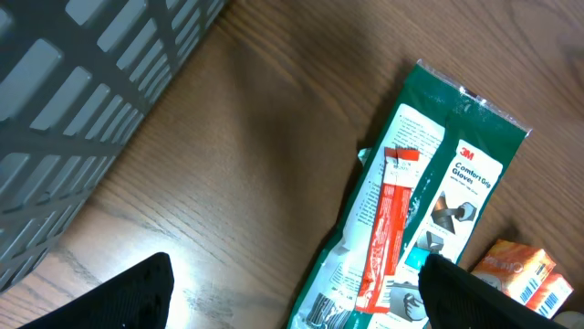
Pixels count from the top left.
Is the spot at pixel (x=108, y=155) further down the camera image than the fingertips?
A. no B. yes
A. no
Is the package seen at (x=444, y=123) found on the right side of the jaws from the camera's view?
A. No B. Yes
B. Yes
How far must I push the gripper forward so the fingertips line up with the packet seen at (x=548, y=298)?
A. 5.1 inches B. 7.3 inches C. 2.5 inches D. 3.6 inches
A. 5.1 inches
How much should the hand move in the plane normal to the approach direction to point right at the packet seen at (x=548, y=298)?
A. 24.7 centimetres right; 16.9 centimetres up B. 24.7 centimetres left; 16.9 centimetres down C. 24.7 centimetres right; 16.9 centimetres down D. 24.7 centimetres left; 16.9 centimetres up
C. 24.7 centimetres right; 16.9 centimetres down
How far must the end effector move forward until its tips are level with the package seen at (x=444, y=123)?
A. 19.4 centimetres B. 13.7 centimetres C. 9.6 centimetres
A. 19.4 centimetres
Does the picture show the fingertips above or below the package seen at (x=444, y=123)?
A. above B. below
B. below
